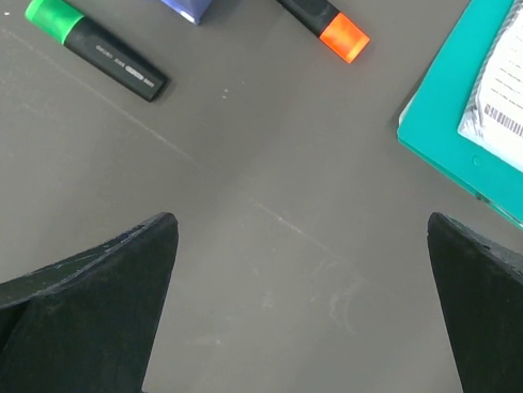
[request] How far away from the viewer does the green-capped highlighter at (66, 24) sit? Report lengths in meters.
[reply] 0.302 m, roughly.
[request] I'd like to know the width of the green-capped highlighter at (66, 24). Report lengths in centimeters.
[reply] Best guess: 2.8 cm.
